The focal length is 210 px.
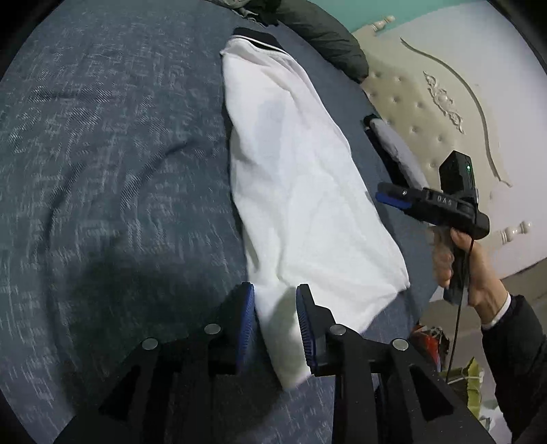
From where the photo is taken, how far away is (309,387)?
0.13 meters

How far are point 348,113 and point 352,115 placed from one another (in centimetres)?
3.9

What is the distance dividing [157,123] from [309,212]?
0.14m

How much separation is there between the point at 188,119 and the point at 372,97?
1.08 meters

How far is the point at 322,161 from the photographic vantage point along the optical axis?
208 millimetres

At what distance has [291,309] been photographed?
0.421ft

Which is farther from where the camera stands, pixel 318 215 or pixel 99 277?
pixel 318 215

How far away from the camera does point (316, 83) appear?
41.2cm

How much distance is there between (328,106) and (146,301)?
46.9cm

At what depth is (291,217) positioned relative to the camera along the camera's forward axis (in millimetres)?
152

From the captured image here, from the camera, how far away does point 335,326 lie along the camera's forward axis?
0.08 metres

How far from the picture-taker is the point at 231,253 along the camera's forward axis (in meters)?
0.13

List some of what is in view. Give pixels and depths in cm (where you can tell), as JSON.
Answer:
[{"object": "white shirt", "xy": [301, 191], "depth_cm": 17.0}, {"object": "dark jacket", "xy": [328, 34]}, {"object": "cream headboard", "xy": [444, 102]}, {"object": "black collar", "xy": [256, 36]}, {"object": "blue-grey bed cover", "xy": [103, 154], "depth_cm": 8.5}]

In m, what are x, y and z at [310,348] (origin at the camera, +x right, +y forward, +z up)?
(0.014, 0.073, -0.047)

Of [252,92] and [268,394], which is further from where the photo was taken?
[252,92]

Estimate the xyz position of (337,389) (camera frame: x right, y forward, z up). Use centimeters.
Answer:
(1.9, 4.9, -4.9)

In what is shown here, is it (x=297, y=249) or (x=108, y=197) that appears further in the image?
(x=297, y=249)

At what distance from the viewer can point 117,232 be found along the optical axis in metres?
0.08
